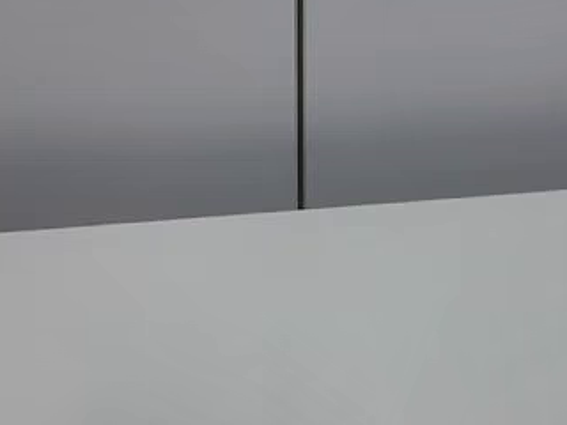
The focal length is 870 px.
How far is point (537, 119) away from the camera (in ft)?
1.89

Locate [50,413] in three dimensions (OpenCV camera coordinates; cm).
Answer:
(-9.9, 8.6, 38.2)

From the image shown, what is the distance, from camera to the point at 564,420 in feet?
1.19

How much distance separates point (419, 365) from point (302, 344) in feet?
0.18

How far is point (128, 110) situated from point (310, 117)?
0.11 meters

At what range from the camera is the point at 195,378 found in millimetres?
395

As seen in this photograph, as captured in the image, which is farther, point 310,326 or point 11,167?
point 11,167

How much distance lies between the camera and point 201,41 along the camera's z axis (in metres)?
0.51

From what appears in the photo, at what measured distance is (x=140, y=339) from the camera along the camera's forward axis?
0.42 m

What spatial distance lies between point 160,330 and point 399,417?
12.3 centimetres

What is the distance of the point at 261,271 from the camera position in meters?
0.45

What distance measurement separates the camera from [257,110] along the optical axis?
0.54 meters

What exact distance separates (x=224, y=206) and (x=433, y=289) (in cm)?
19.0

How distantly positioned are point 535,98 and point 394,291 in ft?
0.68

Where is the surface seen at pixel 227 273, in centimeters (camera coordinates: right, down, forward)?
(-2.8, 3.2, 45.1)

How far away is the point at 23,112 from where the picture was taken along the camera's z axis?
0.53m

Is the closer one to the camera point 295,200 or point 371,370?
point 371,370

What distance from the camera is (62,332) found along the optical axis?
42.3 cm

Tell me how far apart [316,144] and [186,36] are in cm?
10.8

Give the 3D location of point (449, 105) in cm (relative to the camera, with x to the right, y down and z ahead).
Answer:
(10.7, -7.0, 55.9)

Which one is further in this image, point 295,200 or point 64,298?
point 295,200
